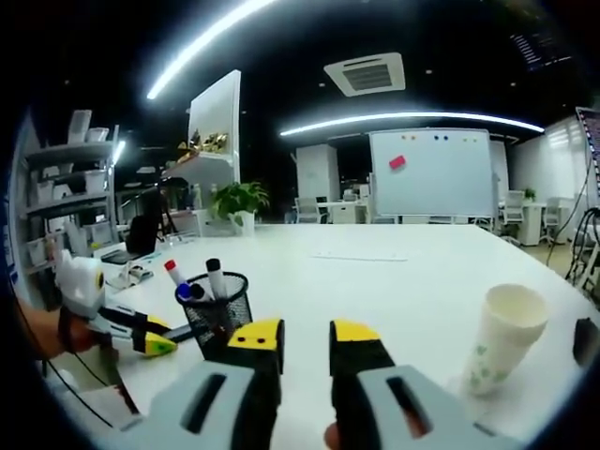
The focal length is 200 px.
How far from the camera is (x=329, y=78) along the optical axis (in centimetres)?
233.4

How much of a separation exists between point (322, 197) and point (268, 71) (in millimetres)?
4203

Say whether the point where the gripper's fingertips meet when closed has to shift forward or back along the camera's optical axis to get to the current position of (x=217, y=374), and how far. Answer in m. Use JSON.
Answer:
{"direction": "back", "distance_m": 0.084}

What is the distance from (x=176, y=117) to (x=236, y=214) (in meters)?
3.346

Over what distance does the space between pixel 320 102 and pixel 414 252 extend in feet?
11.426

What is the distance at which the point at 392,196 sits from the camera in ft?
4.059

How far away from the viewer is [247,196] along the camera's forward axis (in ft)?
3.354

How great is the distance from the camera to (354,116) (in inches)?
142.39

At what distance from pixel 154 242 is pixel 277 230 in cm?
72.8

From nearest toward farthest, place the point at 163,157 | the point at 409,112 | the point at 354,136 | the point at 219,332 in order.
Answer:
the point at 219,332 → the point at 163,157 → the point at 409,112 → the point at 354,136

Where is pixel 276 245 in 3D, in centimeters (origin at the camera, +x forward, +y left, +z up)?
(80.6, 13.5, -8.1)

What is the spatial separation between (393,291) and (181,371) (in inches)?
14.66

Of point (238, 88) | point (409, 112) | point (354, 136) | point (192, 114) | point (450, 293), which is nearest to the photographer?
point (450, 293)

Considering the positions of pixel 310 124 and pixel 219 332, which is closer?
pixel 219 332

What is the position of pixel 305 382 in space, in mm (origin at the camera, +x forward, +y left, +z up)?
(158, 4, -164)

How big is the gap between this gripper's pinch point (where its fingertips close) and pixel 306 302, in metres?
0.225

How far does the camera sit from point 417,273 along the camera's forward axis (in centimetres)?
39.6

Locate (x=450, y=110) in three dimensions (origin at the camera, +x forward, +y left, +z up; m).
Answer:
(2.694, -2.857, 2.332)

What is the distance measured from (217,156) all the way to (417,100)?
3.618 meters

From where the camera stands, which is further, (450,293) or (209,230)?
(209,230)

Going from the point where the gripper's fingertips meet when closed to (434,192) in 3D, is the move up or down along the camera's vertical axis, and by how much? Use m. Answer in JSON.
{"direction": "up", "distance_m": 0.270}

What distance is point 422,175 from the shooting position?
1110 mm

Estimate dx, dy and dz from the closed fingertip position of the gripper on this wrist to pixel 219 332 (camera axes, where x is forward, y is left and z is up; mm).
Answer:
(37, 102, -53)

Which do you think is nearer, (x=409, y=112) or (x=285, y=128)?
(x=409, y=112)

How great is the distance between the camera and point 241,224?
1.020 metres

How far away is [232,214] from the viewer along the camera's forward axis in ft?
3.423

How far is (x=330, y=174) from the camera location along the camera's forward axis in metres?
5.896
